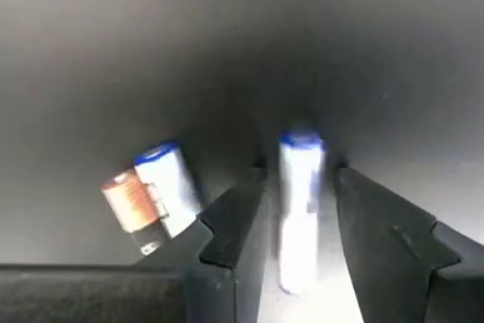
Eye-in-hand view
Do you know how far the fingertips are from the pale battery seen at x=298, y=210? 8 mm
